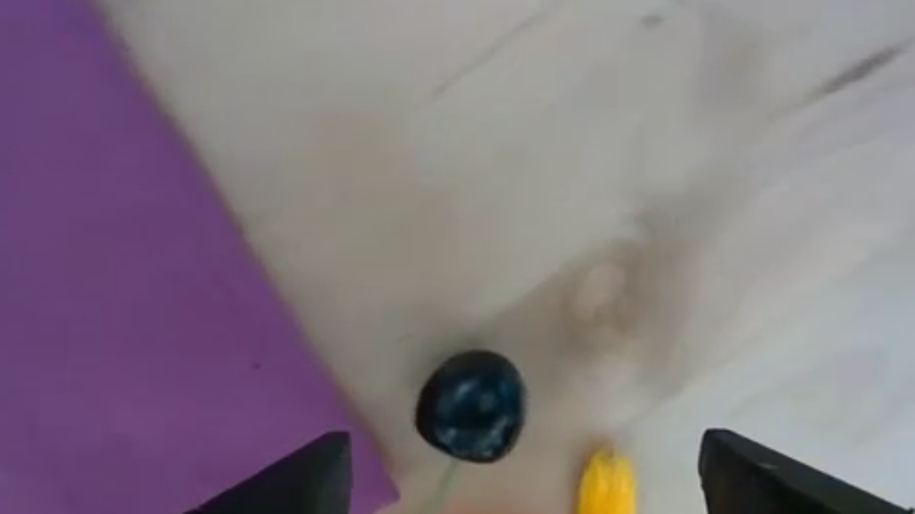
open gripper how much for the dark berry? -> About 2.4 cm across.
